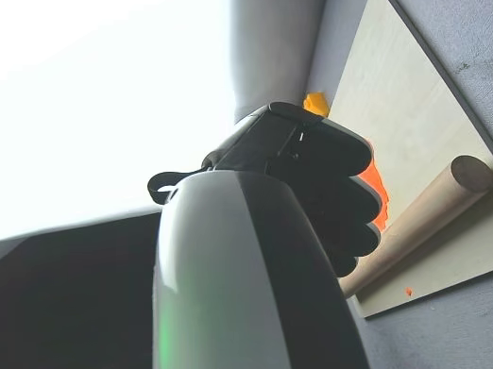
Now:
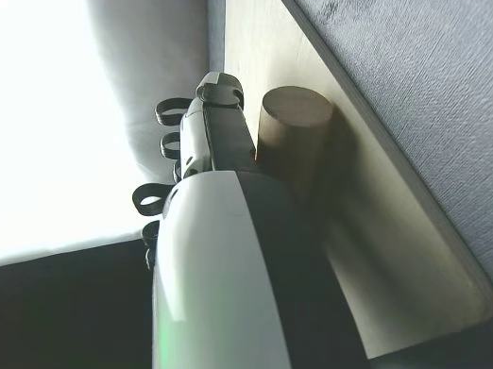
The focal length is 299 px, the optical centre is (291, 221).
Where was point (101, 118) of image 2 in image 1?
[219, 104]
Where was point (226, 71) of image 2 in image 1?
[343, 76]
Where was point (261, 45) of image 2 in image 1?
[394, 71]
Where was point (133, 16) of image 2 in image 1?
[263, 25]
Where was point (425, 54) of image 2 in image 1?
out of view
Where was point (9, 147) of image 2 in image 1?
[147, 126]
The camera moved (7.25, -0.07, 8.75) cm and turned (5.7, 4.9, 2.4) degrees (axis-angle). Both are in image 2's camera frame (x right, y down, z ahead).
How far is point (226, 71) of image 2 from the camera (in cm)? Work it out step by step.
Same point in image 1: (343, 76)
Lens distortion: small
Without the rotation = (343, 76) rotated by (-5.7, -4.9, -2.4) degrees = (310, 111)
Parallax in x = 310 - 226 = 84 px
Pixels from centre = 310 - 291 = 19 px
Depth = (focal length · move right - pixels from centre · move ahead) / parallax = (299 · 7.25 - 19 · 8.75) / 84 = (2167.75 - 166.25) / 84 = 2001.5 / 84 = 23.8 cm
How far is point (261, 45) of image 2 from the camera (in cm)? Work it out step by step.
Same point in image 1: (394, 71)
Lens distortion: small
Without the rotation = (394, 71) rotated by (-5.7, -4.9, -2.4) degrees = (357, 106)
Parallax in x = 357 - 261 = 96 px
Pixels from centre = 357 - 291 = 66 px
Depth = (focal length · move right - pixels from centre · move ahead) / parallax = (299 · 7.25 - 66 · 8.75) / 96 = (2167.75 - 577.5) / 96 = 1590.25 / 96 = 16.6 cm
